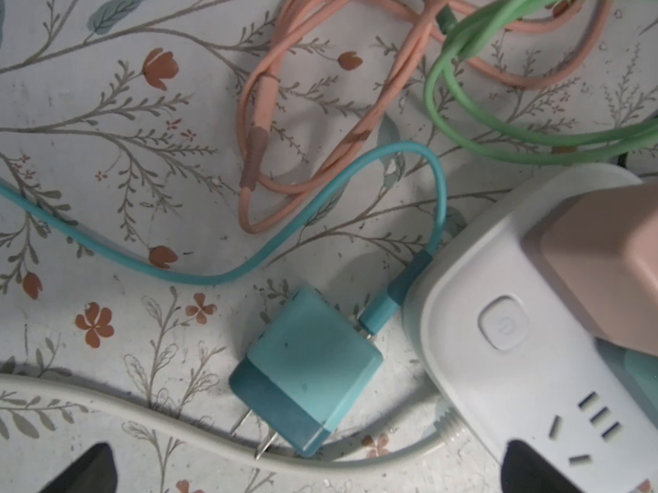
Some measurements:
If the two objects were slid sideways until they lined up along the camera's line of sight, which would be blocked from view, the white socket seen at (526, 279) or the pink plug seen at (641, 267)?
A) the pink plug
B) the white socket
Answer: B
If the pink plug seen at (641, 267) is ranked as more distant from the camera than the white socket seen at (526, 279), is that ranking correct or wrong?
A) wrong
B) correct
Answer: A
